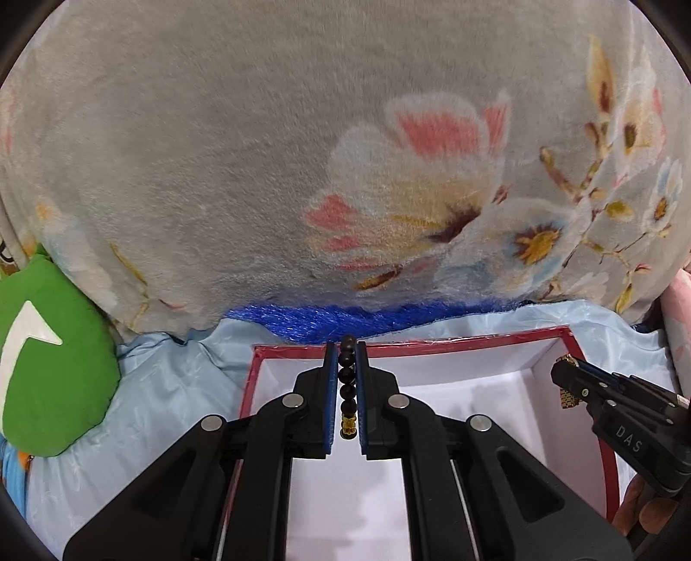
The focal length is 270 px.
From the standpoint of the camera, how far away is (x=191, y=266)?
0.824ft

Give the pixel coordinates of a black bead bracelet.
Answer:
(348, 380)

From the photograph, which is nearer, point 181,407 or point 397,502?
point 397,502

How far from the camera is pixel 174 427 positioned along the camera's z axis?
9.11 inches

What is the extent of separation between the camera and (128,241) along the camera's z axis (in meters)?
0.210

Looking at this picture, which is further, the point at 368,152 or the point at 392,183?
the point at 392,183

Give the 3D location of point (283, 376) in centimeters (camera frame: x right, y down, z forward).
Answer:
(-6.2, 9.7, 25.1)

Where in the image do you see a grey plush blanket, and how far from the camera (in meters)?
[242,143], 0.166 meters

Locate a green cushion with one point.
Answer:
[48, 358]

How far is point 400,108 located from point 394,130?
0.018 meters

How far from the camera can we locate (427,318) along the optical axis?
1.131 ft

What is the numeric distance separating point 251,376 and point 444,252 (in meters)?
0.222

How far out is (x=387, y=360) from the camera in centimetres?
23.3

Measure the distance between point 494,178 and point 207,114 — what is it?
23.8 cm

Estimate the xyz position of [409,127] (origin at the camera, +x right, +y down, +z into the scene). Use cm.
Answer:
(4.6, -10.9, 16.3)

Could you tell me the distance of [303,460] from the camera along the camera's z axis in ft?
0.719

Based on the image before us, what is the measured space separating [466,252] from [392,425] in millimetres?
241

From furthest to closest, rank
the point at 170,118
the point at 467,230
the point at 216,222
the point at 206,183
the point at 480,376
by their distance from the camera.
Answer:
the point at 480,376 → the point at 467,230 → the point at 216,222 → the point at 206,183 → the point at 170,118

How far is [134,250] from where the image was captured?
0.721 ft

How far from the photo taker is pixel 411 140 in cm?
17.1
